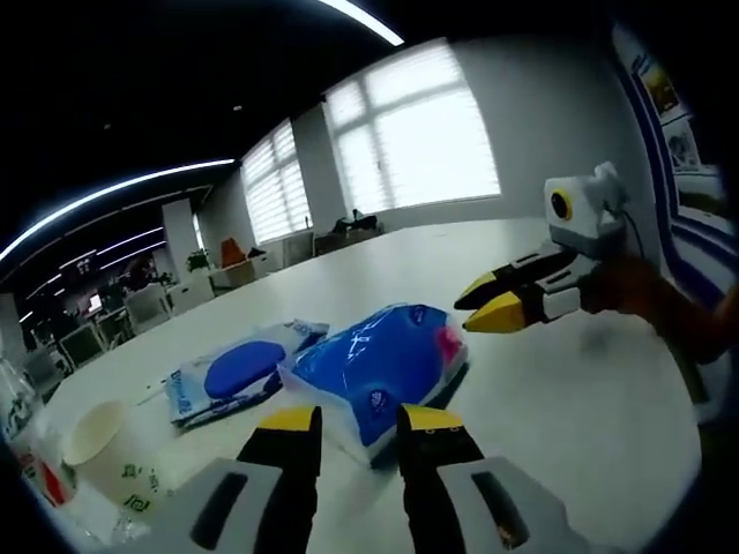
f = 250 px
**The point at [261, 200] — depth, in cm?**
Roughly 444.0 centimeters.

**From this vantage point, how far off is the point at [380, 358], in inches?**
Roughly 6.1 inches.

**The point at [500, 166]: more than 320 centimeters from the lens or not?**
Nope.

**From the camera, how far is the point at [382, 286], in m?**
Roughly 0.504 meters.

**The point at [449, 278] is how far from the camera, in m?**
Roughly 0.466 meters.

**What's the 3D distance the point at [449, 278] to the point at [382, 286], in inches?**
Roughly 5.4 inches.

